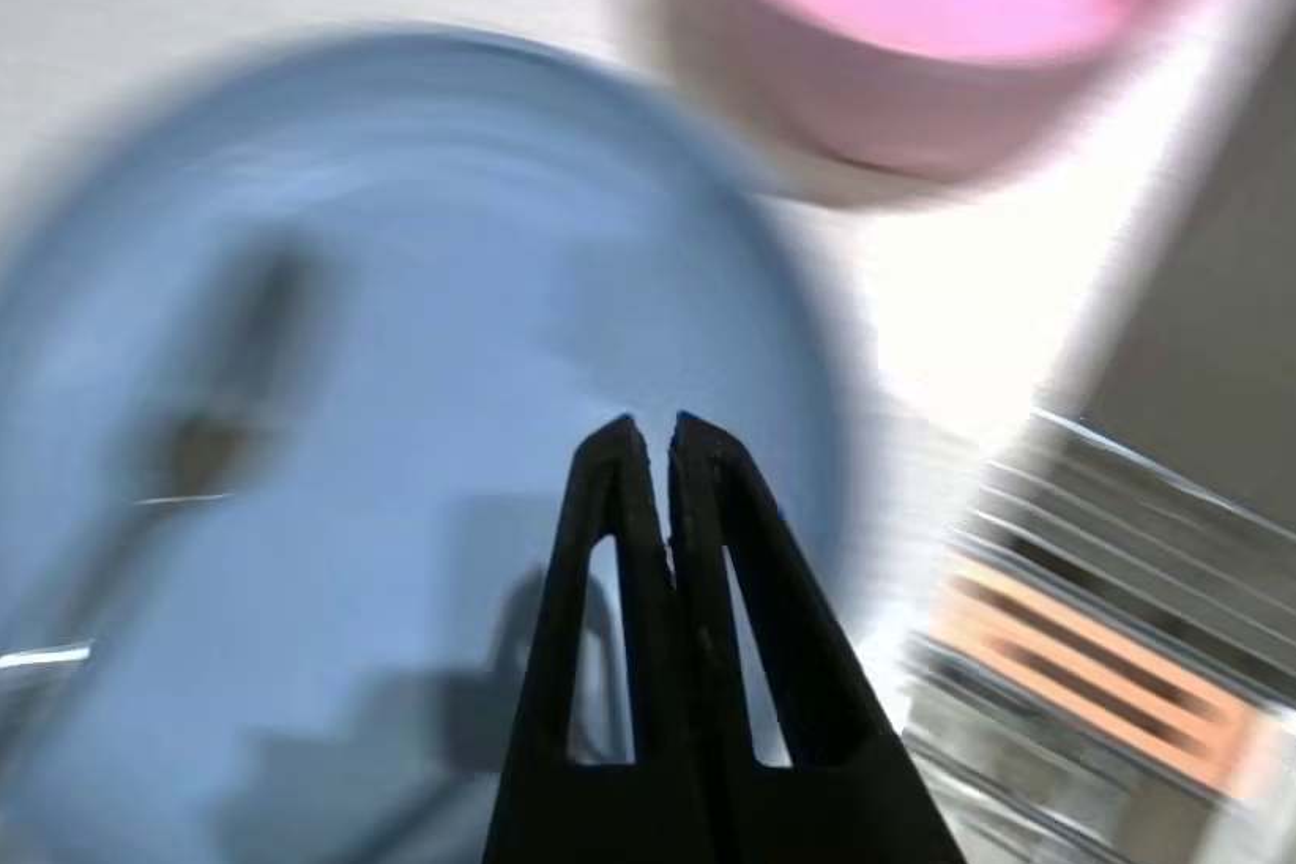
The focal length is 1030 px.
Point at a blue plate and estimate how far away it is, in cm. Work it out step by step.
Pixel: (249, 795)
Edge pixels: (13, 839), (699, 131)
Size in pixels = √((699 − 13)² + (839 − 131)²) = 986 px
True size ≈ 20.7 cm
Distance = focal length × true size ÷ size in pixels = 1030 × 20.7 ÷ 986 = 21.6 cm
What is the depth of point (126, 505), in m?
0.233
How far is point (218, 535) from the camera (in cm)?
23.2
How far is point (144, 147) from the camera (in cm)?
24.3
